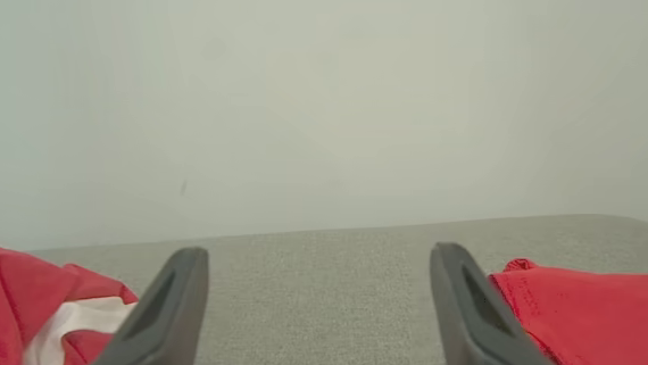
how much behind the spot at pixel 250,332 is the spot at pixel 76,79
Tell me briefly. About 27.7 cm further away.
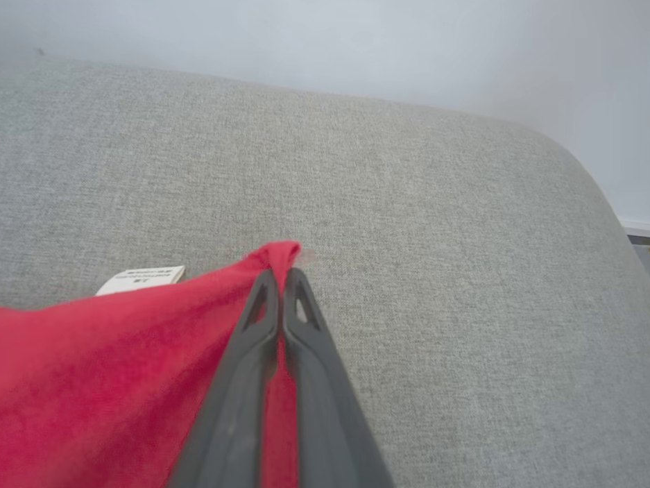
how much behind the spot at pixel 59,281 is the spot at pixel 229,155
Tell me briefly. About 6.2 cm further away.
